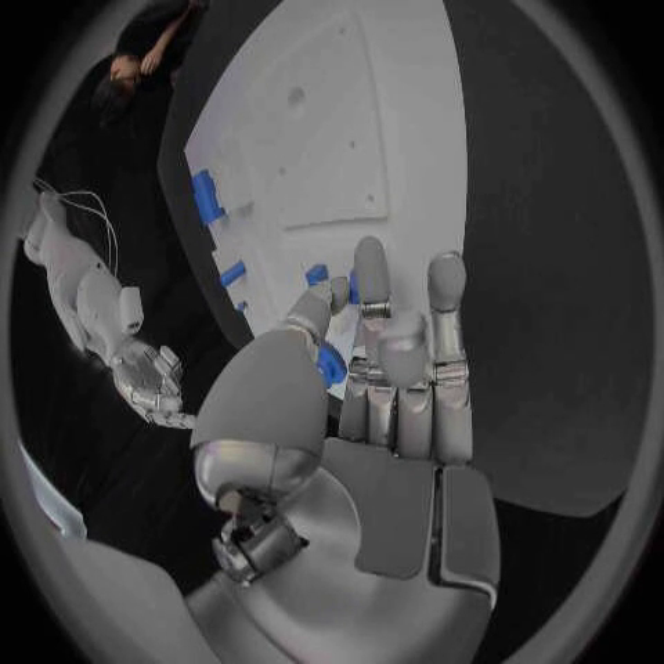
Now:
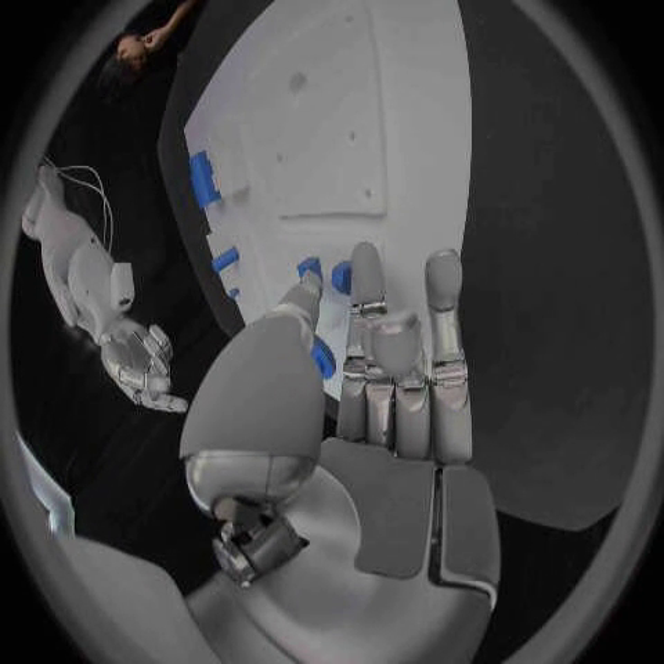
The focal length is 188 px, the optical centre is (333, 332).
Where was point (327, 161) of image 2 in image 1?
[328, 170]
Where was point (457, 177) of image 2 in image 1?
[454, 175]
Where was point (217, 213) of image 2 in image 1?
[222, 229]
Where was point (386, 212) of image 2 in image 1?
[389, 215]
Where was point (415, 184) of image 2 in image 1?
[415, 186]
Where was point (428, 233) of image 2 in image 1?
[429, 231]
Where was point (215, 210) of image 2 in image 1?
[219, 227]
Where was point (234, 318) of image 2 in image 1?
[242, 332]
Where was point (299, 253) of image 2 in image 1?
[305, 262]
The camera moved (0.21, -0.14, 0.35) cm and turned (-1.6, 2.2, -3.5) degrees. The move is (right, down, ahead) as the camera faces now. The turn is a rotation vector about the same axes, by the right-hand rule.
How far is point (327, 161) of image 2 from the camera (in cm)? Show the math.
In image 1: (328, 170)
Lens distortion: too large to triangulate
Estimated depth ≈ 10.7 cm
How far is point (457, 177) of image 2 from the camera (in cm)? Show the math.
In image 1: (454, 175)
Lens distortion: too large to triangulate
Estimated depth ≈ 7.5 cm
